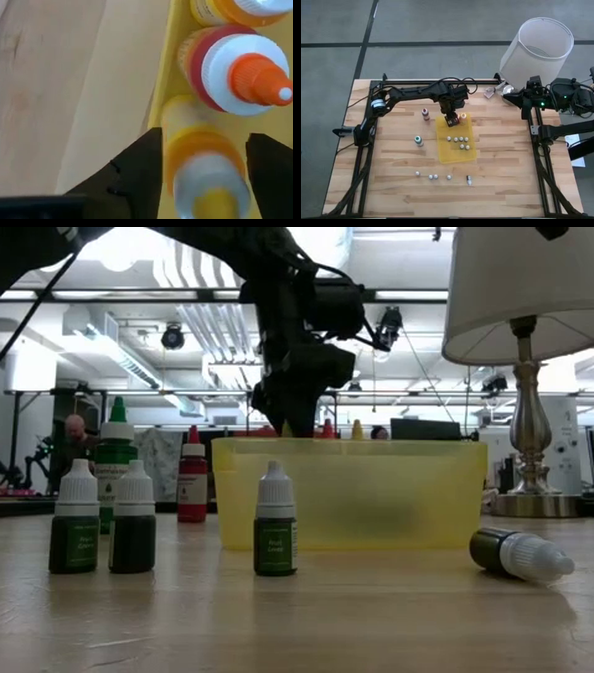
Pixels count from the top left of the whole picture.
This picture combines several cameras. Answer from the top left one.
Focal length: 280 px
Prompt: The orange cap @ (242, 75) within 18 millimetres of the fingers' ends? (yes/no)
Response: no

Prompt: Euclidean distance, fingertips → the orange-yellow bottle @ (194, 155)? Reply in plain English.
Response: Measured at the fingertips, my distance to the orange-yellow bottle @ (194, 155) is 0.009 metres.

